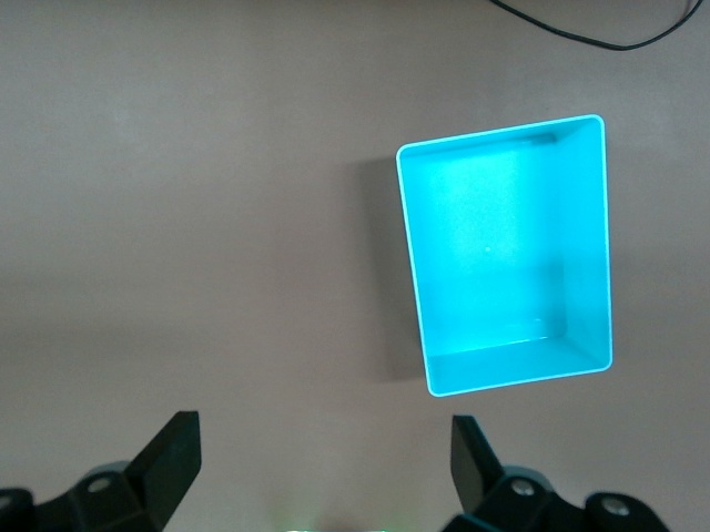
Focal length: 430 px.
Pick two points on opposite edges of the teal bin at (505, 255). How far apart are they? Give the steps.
Physical size ≈ 25.0 cm
Opposite edges: (412, 270), (608, 242)
Apparent size = √((608 − 412)² + (270 − 242)²) = 198 px
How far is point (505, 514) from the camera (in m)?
0.10
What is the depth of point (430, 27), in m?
0.56
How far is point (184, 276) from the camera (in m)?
0.62
